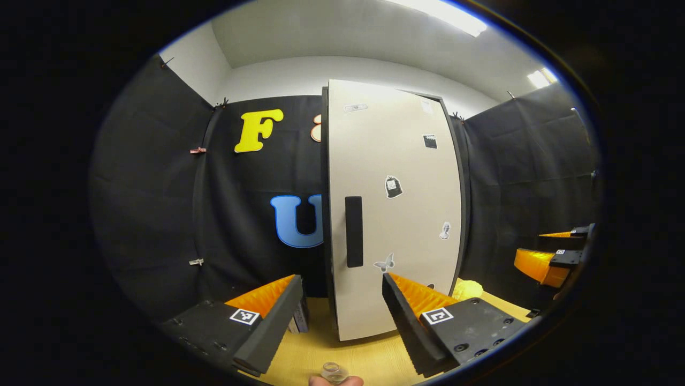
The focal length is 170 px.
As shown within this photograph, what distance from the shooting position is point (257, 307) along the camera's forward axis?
0.080 m

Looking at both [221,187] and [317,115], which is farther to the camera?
[317,115]

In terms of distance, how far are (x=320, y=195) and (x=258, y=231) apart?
0.387m

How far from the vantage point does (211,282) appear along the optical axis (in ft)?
2.177

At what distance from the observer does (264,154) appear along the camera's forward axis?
82.7 cm

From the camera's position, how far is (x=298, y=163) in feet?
2.775

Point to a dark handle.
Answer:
(354,231)

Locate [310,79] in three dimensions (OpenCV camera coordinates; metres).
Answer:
(-0.209, -0.916, 0.926)

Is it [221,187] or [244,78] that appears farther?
[244,78]

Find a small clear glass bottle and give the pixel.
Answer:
[334,371]

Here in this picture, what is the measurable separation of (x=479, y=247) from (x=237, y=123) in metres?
1.693

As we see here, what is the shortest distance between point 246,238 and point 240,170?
1.360 ft

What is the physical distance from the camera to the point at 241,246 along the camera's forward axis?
756 millimetres

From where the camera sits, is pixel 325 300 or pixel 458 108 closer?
pixel 325 300

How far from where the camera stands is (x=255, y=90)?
87.1cm

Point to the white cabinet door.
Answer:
(396,214)

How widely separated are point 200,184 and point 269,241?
1.791 ft

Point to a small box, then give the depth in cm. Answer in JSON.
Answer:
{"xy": [301, 319], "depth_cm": 45.2}

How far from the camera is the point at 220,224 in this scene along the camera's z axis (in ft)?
2.483

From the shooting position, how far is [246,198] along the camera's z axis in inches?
31.37

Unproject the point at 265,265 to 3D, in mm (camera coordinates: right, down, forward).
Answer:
(-393, 416, 769)
